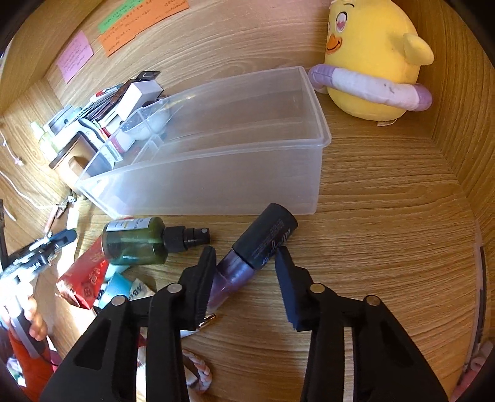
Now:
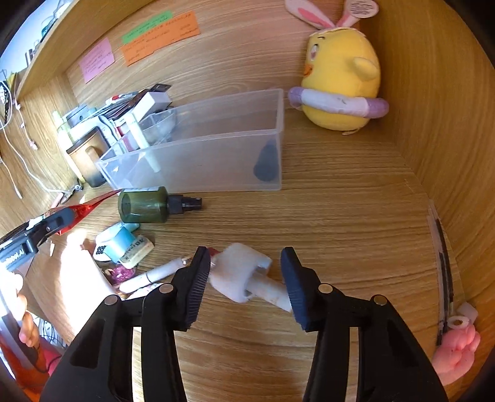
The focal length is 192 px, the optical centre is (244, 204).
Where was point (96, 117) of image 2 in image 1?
[76, 121]
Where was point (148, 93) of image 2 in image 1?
[132, 84]
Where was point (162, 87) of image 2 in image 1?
[149, 75]
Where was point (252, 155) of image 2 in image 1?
[281, 175]
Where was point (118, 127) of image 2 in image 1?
[104, 127]
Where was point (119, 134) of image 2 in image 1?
[105, 136]
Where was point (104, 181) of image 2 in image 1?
hidden
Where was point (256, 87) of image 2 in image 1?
[264, 64]
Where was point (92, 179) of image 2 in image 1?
hidden
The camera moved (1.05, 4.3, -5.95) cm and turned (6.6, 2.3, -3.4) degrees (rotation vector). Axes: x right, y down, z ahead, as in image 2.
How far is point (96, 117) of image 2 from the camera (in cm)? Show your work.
Same point in image 1: (76, 121)
Lens distortion: too large to triangulate
Depth ~ 28.0 cm
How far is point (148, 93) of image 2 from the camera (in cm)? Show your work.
Same point in image 1: (132, 84)
Lens distortion: too large to triangulate
Depth ~ 31.8 cm
